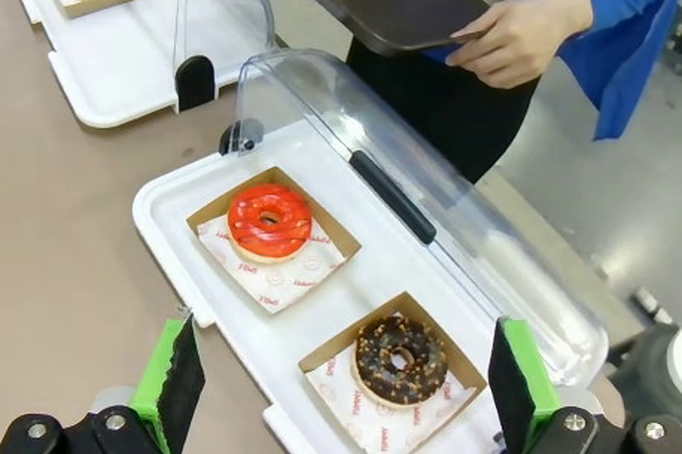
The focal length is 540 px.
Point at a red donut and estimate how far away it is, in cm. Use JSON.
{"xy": [268, 216], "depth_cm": 57.1}
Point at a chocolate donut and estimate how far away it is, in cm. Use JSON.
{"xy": [390, 338], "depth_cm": 50.7}
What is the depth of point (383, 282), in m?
0.575
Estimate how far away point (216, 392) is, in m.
0.476
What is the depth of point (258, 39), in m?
0.730
